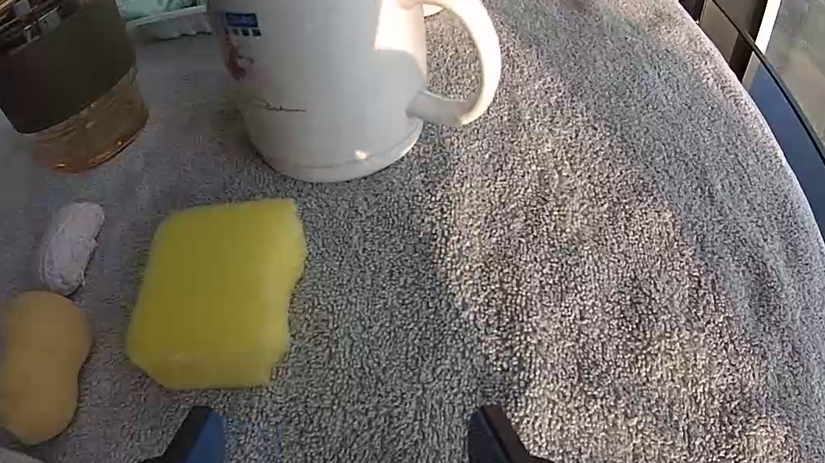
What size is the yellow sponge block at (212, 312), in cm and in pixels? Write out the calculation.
Real span ≈ 6.7 cm
Endpoints: (198, 390), (234, 203)
Apparent span = √((234 - 198)² + (390 - 203)²) = 190 px
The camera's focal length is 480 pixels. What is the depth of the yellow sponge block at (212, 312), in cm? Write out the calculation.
Depth = focal length · real span / apparent span = 480 · 6.7 / 190 = 16.9 cm
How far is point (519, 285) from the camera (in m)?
0.166
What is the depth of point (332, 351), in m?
0.164
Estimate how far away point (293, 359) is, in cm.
16.6
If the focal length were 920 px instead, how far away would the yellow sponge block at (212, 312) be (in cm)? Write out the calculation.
Depth = focal length · real span / apparent span = 920 · 6.7 / 190 = 32.4 cm
